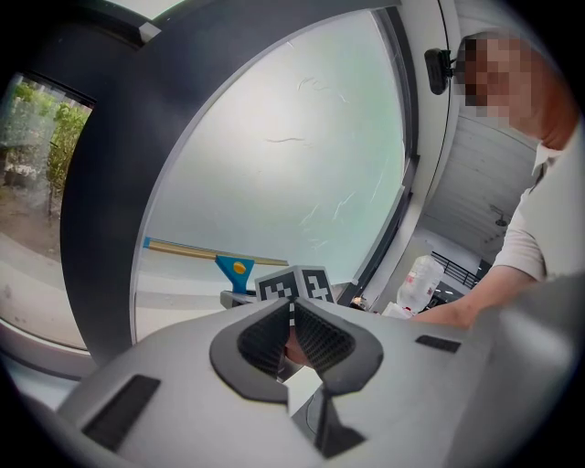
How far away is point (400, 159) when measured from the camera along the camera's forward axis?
0.94 meters

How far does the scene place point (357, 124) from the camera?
38.6cm

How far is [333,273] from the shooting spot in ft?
2.69

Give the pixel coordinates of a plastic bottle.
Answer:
(420, 282)

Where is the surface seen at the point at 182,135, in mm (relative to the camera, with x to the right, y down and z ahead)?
(-153, -137, 142)

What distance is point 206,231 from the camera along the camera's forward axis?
0.24 m

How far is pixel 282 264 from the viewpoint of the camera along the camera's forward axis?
423 millimetres

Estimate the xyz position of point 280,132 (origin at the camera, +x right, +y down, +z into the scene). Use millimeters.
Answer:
(-20, -199, 242)

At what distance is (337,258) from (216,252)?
0.65 meters

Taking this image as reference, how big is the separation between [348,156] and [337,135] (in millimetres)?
100

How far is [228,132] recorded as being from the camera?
186 millimetres

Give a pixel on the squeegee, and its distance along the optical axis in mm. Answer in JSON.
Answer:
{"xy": [229, 266], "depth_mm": 257}

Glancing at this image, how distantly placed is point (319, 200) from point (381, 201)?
81.3cm

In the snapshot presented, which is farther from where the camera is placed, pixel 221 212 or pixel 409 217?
pixel 409 217

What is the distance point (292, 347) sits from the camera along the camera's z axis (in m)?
0.17

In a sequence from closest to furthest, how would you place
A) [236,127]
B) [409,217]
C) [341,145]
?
[236,127] < [341,145] < [409,217]

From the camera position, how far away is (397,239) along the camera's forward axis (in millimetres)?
1967

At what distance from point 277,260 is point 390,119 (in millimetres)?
961

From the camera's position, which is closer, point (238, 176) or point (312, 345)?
point (312, 345)
